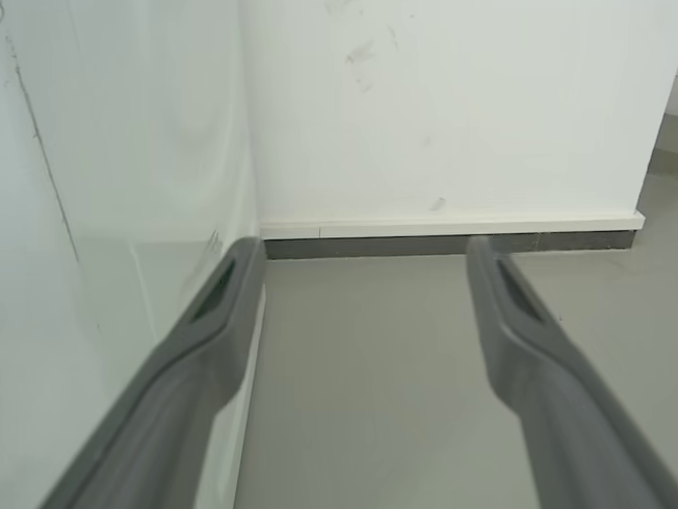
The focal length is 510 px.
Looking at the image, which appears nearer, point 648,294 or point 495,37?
point 495,37

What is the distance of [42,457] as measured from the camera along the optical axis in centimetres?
29.7

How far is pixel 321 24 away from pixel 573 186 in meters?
0.52

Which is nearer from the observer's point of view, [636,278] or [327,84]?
[327,84]

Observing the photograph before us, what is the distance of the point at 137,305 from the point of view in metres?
0.29

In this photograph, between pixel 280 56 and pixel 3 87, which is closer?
pixel 3 87

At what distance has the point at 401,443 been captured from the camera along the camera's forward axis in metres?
0.64

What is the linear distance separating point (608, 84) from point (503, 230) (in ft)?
0.98

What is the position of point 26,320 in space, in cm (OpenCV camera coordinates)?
(-14.2, 3.0, 23.8)

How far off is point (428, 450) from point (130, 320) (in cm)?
46.2

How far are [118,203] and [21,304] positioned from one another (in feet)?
0.21

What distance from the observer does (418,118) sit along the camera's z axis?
827mm

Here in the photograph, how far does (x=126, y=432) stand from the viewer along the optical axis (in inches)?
2.77

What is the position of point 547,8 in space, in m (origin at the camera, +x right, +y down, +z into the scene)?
(0.312, -0.368, 0.736)

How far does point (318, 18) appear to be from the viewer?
746 mm

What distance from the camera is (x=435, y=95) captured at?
80.6 cm

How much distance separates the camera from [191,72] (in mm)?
423

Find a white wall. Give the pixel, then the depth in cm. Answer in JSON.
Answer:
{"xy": [443, 42], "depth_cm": 76.3}
